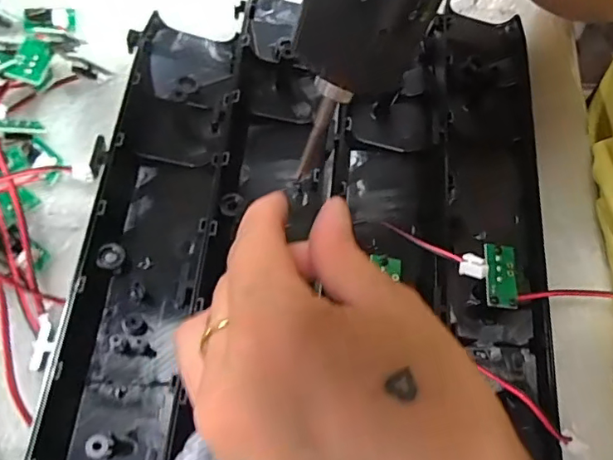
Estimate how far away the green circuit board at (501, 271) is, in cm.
23.3
